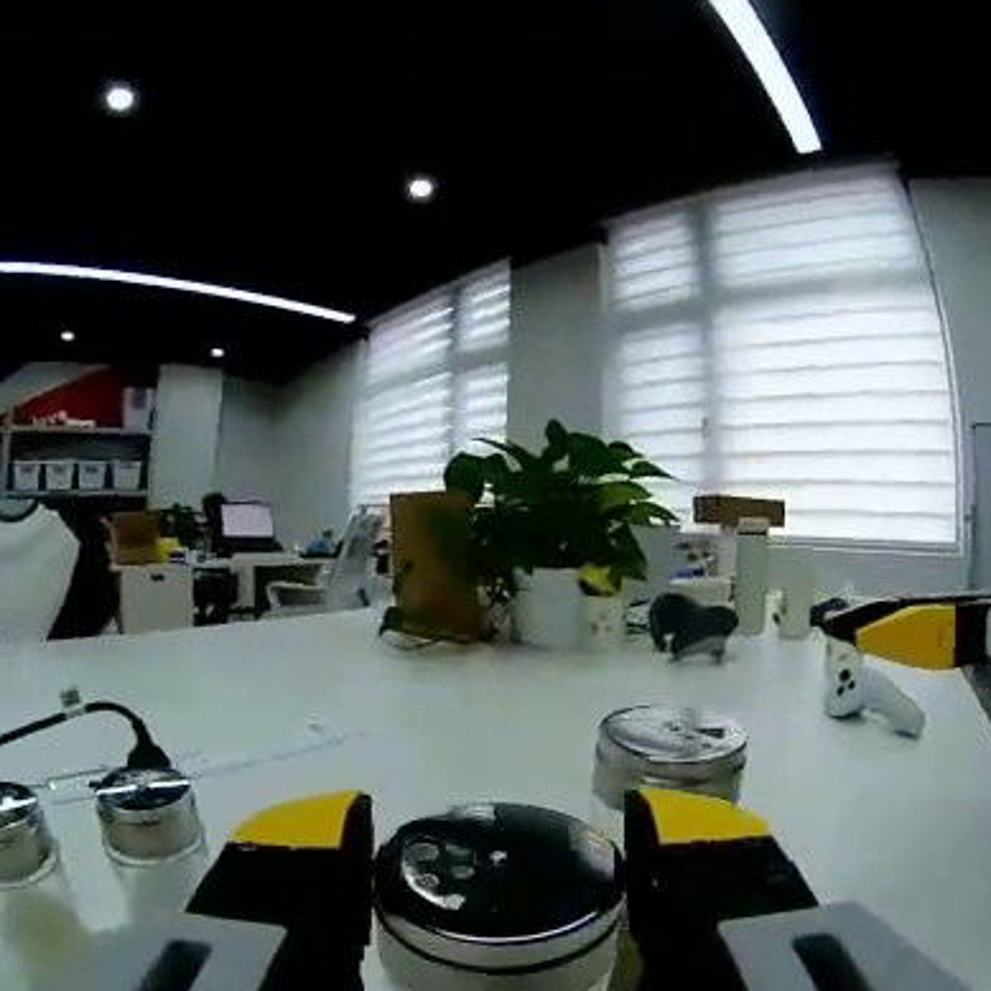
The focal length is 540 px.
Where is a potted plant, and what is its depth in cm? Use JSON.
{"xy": [556, 513], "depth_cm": 81.6}
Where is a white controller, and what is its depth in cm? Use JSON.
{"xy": [857, 691], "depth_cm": 46.1}
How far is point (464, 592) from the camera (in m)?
0.861
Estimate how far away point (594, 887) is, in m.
0.091
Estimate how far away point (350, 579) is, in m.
2.484
